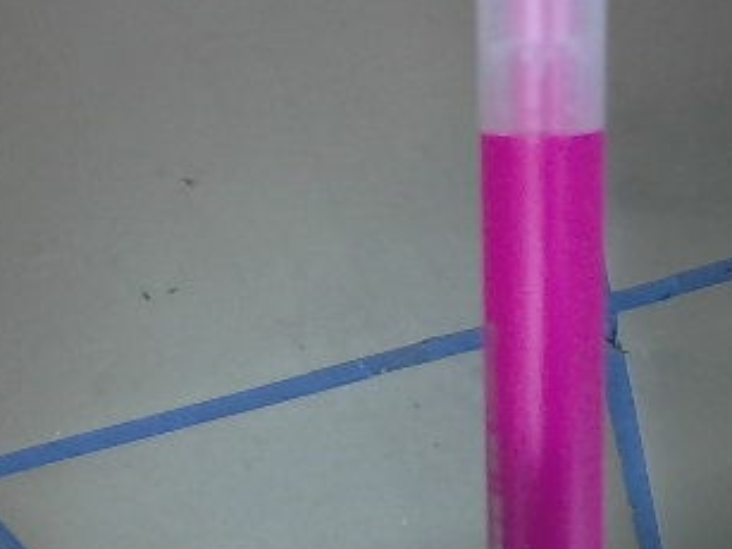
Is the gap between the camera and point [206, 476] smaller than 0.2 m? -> No
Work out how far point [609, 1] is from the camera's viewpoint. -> 30 cm
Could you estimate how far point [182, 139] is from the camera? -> 32 cm
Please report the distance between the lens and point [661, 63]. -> 31 cm
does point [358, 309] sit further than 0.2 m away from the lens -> Yes
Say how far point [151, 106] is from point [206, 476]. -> 16 cm
